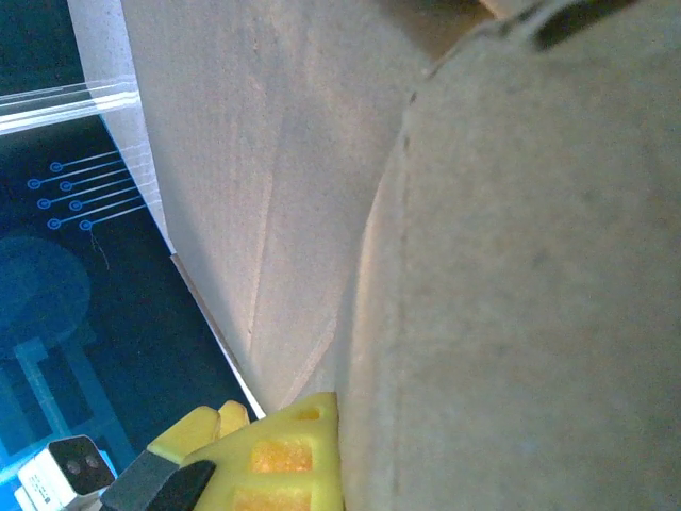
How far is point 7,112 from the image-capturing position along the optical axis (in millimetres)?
644

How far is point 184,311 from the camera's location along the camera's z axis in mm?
689

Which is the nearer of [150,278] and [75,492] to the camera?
[75,492]

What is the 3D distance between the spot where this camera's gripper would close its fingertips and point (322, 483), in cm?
3.5

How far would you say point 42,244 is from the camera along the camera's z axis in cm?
63.3

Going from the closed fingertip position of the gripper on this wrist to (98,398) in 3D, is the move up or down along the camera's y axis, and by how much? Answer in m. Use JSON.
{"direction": "down", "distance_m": 0.168}

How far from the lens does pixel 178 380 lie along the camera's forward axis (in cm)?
65.3

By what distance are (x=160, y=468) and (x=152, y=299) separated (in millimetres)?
498

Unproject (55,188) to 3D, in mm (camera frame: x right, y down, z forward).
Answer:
(-461, -114, 665)

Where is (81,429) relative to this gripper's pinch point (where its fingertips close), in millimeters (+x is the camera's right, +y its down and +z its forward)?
(-371, 206, 491)

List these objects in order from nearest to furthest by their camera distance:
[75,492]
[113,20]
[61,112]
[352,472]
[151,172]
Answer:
[352,472] → [75,492] → [113,20] → [151,172] → [61,112]

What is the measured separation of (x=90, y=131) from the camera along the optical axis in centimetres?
71.6

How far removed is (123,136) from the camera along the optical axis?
22.80 inches

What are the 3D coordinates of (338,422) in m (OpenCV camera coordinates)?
(-0.001, 0.030, 0.076)

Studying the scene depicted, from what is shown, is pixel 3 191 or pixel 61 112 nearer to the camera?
pixel 3 191

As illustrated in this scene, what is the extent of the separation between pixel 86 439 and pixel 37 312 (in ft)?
1.354

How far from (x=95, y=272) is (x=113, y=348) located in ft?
0.410

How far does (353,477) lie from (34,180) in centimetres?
78.7

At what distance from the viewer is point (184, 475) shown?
60 millimetres

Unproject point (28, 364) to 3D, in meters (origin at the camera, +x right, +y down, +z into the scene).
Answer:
(-0.444, 0.148, 0.582)

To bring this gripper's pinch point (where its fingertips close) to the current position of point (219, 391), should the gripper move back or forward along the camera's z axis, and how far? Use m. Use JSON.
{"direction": "forward", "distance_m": 0.580}

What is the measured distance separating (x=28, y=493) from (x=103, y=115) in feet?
1.873

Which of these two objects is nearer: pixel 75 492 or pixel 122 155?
pixel 75 492

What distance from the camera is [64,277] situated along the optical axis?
0.632m

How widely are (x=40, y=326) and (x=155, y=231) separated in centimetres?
21.7

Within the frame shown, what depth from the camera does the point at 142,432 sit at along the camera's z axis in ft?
2.007

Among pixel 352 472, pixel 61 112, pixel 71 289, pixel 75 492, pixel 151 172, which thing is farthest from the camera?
pixel 61 112
